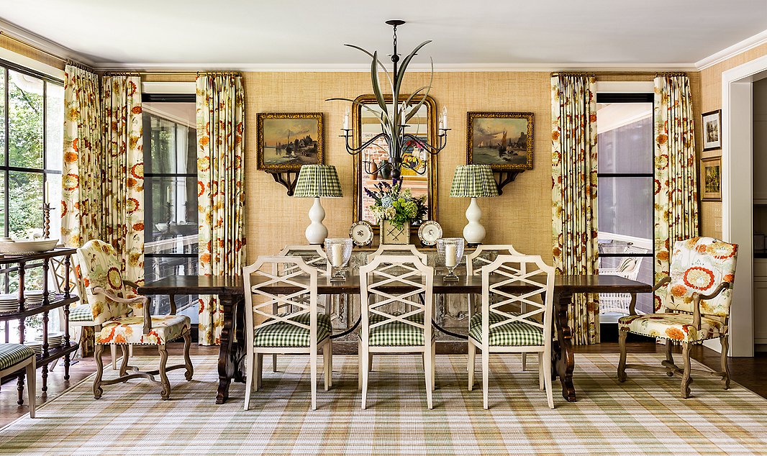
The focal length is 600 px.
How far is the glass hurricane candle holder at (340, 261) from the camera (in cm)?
429.7
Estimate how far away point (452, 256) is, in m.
4.332
